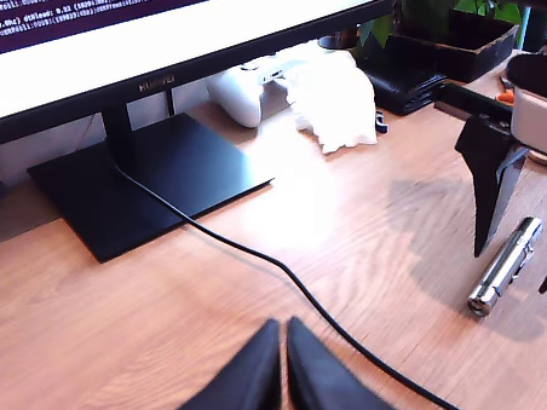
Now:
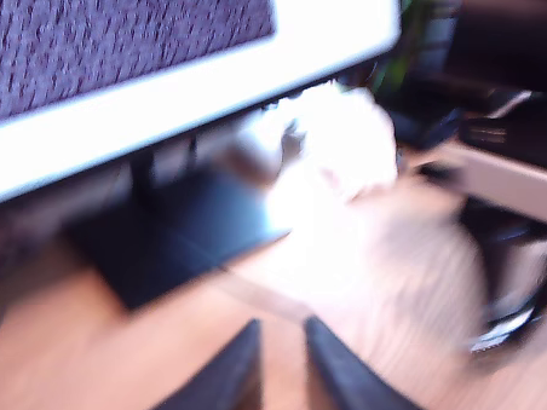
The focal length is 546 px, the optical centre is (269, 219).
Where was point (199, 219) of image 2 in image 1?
[174, 170]
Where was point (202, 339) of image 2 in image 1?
[175, 290]
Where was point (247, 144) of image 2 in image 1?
[226, 97]
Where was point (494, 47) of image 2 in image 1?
moved
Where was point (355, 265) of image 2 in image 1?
[332, 221]
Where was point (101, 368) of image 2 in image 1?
[70, 317]
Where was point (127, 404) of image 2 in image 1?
[97, 353]
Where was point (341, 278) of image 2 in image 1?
[319, 234]
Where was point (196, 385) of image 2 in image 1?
on the gripper
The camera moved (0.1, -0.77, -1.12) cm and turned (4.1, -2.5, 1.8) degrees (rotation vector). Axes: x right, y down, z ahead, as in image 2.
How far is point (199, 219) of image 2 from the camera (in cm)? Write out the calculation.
In image 1: (174, 170)
Lens distortion: small
With the camera's turn undone = (174, 170) rotated by (-4.1, 2.5, -1.8) degrees = (198, 212)
Disparity in y = 212 - 219 = -7 px, too small to triangulate
Estimated depth ≈ 58.4 cm
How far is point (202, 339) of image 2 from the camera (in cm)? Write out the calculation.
In image 1: (175, 290)
Lens distortion: small
With the camera's turn undone = (175, 290) rotated by (-4.1, 2.5, -1.8) degrees = (201, 332)
Disparity in y = 332 - 339 = -7 px, too small to triangulate
Estimated depth ≈ 44.1 cm
